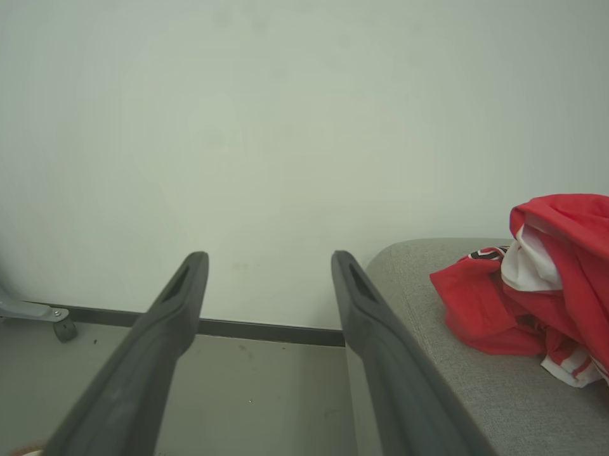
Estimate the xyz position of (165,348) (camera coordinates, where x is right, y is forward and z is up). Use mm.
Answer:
(-34, 72, -30)

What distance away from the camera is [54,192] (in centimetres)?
59.8

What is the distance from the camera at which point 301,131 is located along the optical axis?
522 mm

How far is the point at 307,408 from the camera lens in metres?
0.577

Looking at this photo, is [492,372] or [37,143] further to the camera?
[37,143]

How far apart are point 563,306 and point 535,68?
0.388 m

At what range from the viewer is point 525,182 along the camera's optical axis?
20.72 inches

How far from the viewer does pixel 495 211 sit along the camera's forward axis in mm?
551

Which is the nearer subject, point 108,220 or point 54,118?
point 54,118

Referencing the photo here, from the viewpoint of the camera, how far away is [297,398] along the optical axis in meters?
0.595

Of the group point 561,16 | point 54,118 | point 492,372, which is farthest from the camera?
point 54,118

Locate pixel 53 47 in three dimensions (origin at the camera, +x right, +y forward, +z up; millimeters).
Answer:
(-412, 489, 300)

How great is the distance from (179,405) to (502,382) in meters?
0.550

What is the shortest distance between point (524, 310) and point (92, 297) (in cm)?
83.8

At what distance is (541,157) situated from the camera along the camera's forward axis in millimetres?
508

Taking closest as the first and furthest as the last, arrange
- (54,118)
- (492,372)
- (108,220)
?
1. (492,372)
2. (54,118)
3. (108,220)

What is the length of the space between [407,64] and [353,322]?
19.04 inches

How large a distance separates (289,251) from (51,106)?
0.507 metres

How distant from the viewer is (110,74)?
19.82 inches

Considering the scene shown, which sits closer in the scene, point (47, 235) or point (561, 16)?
point (561, 16)

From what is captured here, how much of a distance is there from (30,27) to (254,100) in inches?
15.23

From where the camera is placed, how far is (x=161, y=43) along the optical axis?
18.94 inches

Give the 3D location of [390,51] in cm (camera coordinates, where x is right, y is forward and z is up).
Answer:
(12.1, 46.8, 25.1)
